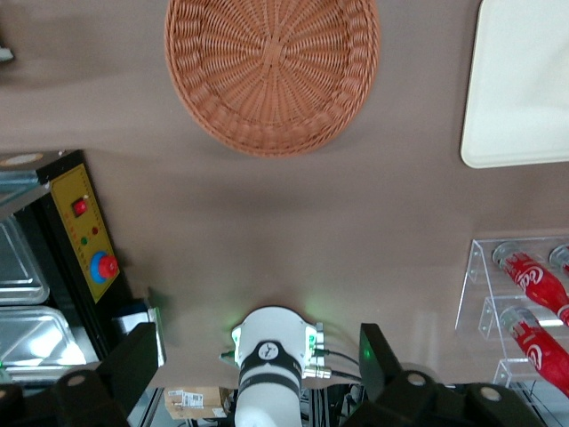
[request] Which object lies further away from the lens, the spot at (277, 112) or the spot at (189, 298)?
A. the spot at (277, 112) B. the spot at (189, 298)
[reply] B
[request] Which object lies further away from the lens, the spot at (432, 72) or the spot at (93, 400)?
A. the spot at (93, 400) B. the spot at (432, 72)
[reply] B
[request] Which object lies further away from the lens, the spot at (309, 277) or the spot at (296, 100)?
A. the spot at (296, 100) B. the spot at (309, 277)
[reply] B
[request] From the camera, how far is the spot at (22, 122)?
A. 186.9cm B. 57.8cm C. 104.0cm
[reply] B
[request] Let me check the distance from the spot at (296, 100) to the spot at (309, 277).
A. 70.5cm B. 17.1cm C. 34.7cm D. 8.4cm
[reply] C
